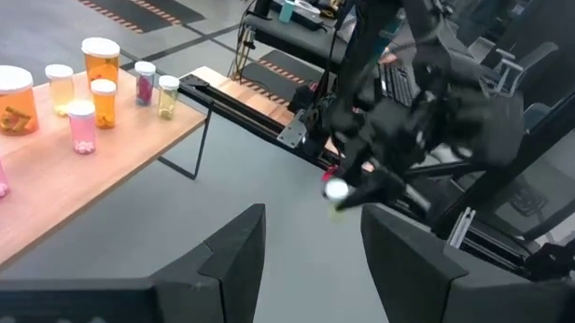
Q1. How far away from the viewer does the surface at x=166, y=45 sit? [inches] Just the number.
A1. 103.5

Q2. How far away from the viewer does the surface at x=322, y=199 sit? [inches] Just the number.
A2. 25.9

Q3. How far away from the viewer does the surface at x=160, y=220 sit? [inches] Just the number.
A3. 19.3

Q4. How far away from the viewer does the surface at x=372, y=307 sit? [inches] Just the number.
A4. 20.1

